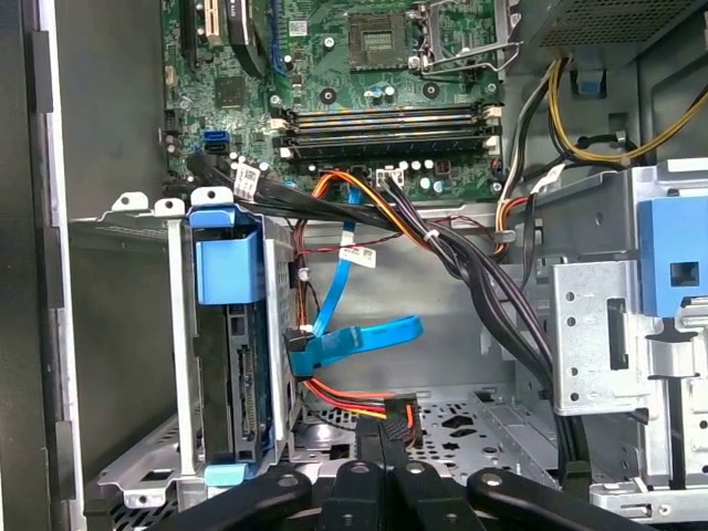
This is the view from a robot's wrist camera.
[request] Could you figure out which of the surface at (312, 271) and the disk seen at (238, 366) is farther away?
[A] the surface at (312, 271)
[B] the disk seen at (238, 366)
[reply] [A]
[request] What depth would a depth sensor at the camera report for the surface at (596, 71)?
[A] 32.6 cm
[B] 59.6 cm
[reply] [A]
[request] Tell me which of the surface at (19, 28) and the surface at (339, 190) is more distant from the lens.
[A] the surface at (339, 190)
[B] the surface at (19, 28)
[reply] [A]
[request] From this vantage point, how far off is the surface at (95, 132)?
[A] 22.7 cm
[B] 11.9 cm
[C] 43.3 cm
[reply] [A]
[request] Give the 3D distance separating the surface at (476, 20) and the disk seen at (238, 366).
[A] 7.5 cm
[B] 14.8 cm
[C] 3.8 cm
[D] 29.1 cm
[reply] [D]
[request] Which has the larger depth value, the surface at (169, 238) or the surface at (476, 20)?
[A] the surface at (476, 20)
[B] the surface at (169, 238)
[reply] [A]
